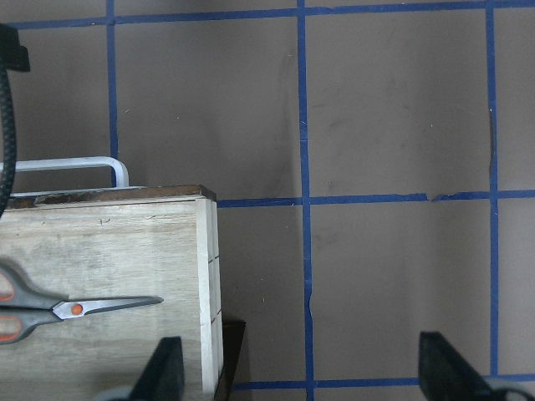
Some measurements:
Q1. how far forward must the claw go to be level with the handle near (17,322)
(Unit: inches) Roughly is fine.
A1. Approx. 8 inches.

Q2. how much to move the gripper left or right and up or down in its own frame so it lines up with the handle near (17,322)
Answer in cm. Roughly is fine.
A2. Shift 25 centimeters left and 8 centimeters down.

